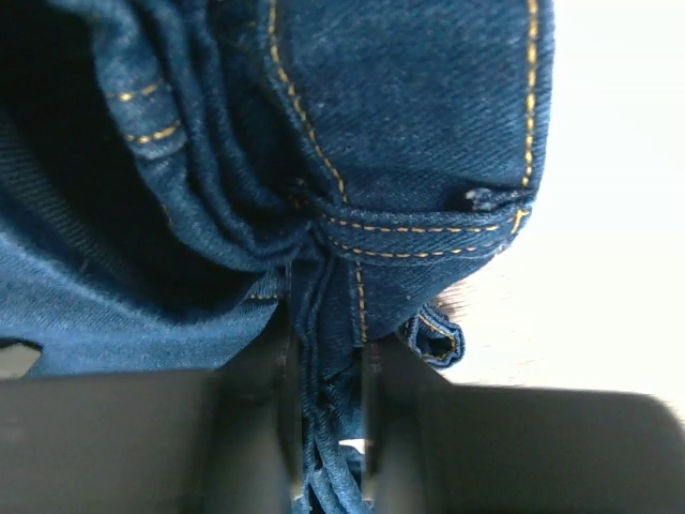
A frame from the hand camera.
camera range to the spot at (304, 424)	11.4 centimetres.
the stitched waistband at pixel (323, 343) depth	10.6 centimetres.
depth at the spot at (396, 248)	8.7 centimetres.
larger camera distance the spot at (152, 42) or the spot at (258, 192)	The spot at (258, 192).
